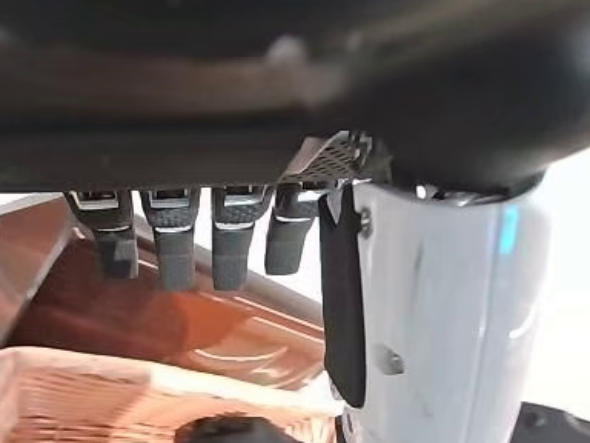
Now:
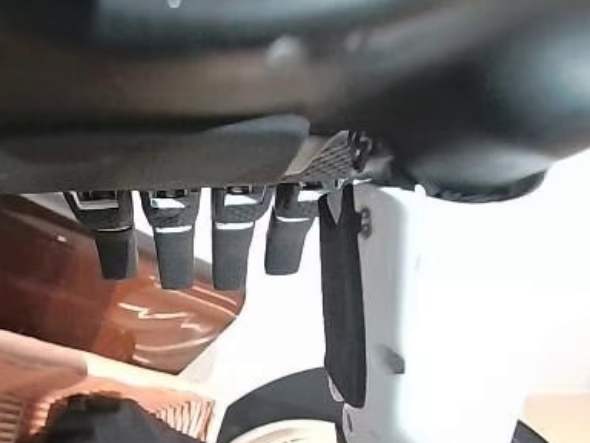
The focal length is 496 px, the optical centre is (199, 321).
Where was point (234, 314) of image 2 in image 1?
hidden
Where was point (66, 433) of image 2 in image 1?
out of view
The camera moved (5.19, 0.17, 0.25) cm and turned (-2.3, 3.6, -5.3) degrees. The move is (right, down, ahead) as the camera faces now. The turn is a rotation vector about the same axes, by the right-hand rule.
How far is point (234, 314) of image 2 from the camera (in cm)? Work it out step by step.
Match in image 1: hidden, so can't triangulate
Estimated depth ≈ 39.7 cm
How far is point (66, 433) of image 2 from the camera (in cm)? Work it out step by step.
Match in image 1: out of view, so can't triangulate
Estimated depth ≈ 27.6 cm
